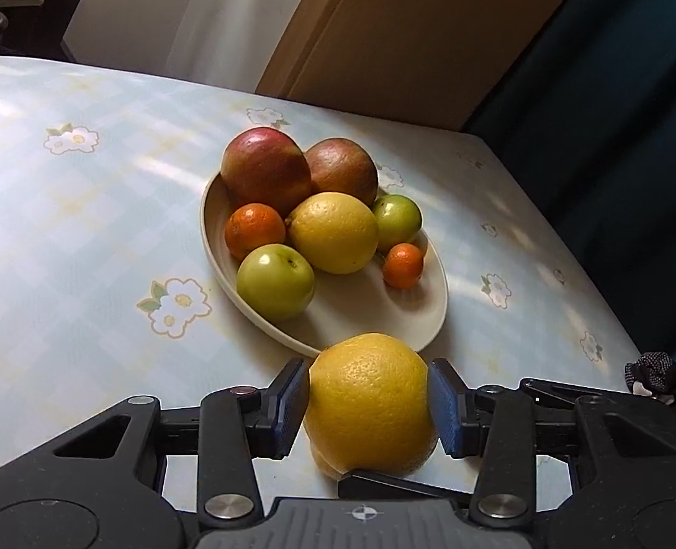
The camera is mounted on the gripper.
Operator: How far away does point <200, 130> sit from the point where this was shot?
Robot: 379mm
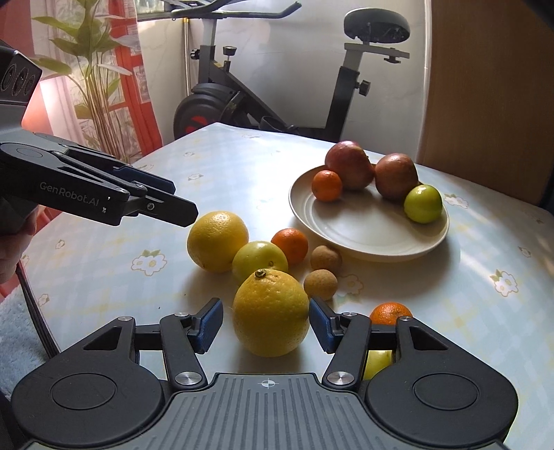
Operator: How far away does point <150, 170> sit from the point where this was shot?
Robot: 460mm
